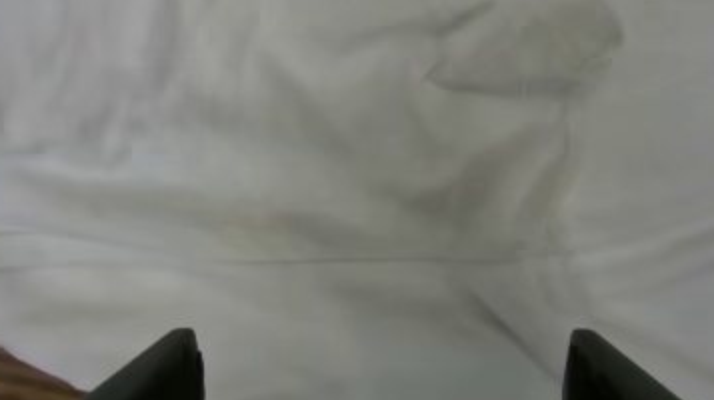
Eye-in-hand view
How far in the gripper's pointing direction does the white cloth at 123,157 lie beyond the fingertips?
The approach depth from the fingertips to the white cloth at 123,157 is about 9 cm.
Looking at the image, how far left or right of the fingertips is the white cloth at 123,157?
Taken left-right from the claw, the white cloth at 123,157 is located 8 cm left.
